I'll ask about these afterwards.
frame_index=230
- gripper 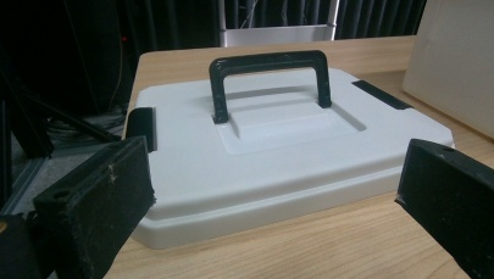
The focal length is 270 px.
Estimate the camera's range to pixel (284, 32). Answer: Approx. 72.6in.
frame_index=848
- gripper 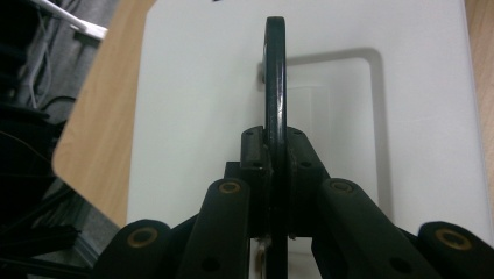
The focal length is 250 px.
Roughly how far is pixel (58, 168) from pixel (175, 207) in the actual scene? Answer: Approx. 8.2in.
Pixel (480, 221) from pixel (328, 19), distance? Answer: Approx. 6.9in.
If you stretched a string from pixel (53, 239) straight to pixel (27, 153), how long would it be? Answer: Approx. 15.9in.
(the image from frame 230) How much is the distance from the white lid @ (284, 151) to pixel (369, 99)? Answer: Approx. 4.8in.
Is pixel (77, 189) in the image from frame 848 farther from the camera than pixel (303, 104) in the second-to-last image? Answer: Yep.
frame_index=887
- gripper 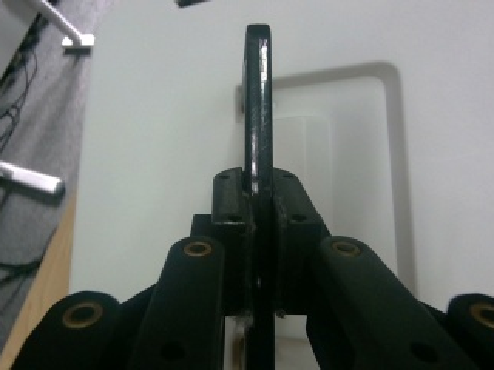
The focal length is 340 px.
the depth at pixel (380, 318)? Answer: Approx. 2.2in.
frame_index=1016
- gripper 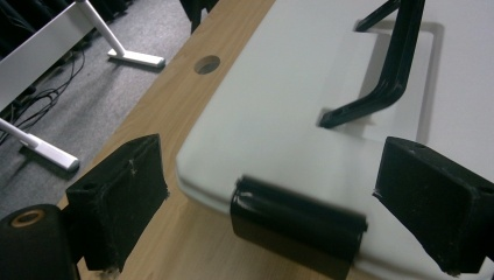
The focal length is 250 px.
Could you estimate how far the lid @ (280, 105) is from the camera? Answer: Approx. 6.8in.
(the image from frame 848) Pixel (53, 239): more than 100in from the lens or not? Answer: Nope.
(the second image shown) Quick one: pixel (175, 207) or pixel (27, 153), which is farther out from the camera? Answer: Pixel (27, 153).
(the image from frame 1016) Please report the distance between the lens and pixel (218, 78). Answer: Approx. 17.0in.
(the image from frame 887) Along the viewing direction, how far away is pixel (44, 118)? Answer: Approx. 62.8in.
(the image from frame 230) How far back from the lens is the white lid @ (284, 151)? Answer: Approx. 7.1in.
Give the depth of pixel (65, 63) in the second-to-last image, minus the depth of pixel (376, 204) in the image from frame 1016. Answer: 62.0in.
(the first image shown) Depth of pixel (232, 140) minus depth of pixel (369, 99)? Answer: Approx. -1.9in.
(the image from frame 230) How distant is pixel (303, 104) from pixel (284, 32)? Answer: Approx. 69.8in.
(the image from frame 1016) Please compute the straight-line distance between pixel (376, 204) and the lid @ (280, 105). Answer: Approx. 3.4in.
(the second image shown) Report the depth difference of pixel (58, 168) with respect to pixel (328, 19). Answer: Approx. 5.2in.
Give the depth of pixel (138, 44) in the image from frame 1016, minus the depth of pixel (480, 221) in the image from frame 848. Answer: 62.8in.
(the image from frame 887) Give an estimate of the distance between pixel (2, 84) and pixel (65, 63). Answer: Approx. 21.5in.
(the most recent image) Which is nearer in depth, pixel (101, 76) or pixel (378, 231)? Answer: Pixel (378, 231).
